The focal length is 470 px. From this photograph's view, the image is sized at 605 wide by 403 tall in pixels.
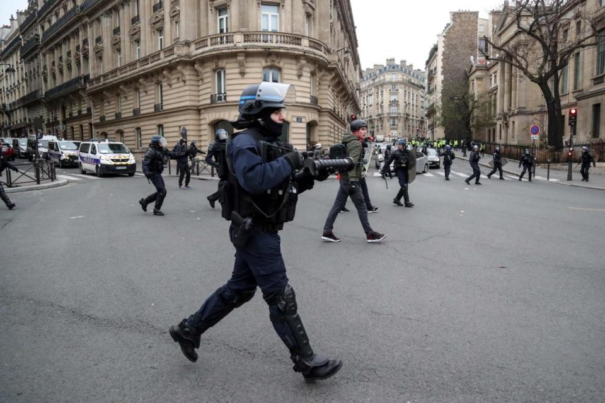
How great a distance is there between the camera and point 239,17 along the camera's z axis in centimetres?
2942

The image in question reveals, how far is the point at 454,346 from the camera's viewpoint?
349cm

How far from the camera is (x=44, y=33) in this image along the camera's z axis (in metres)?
57.7

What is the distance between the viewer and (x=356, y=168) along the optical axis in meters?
7.99

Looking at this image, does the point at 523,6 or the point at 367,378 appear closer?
the point at 367,378

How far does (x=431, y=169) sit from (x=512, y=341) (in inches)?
1168

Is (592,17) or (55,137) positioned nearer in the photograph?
(592,17)

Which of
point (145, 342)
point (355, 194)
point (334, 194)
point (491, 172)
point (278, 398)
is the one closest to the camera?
point (278, 398)

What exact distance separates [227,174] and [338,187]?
1473cm

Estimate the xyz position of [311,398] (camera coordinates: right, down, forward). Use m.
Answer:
(0.05, 1.18, 2.80)

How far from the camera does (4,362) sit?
10.7 ft

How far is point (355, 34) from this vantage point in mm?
67188

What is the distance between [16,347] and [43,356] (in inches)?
13.3

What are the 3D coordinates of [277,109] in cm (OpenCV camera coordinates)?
(-16, -59, 303)

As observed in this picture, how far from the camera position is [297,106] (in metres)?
30.0

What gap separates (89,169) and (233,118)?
924cm

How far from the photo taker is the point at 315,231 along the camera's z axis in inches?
333

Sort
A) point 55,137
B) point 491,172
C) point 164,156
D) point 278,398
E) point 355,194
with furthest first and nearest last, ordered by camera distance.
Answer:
point 55,137 → point 491,172 → point 164,156 → point 355,194 → point 278,398

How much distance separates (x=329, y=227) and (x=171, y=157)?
247 inches

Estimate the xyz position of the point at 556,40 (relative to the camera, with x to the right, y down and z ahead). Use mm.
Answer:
(15767, -9984, 29016)

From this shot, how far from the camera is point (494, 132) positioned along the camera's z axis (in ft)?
200

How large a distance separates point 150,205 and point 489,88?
60498 millimetres

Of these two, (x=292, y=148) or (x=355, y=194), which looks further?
(x=355, y=194)
